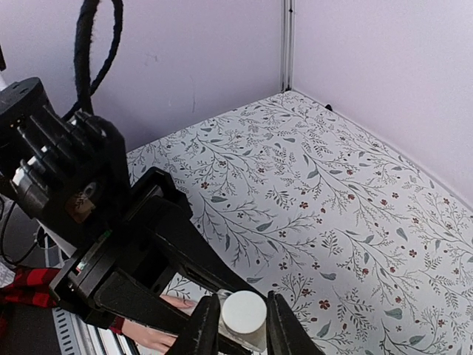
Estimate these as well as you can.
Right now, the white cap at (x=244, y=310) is 2 centimeters from the gripper tips.
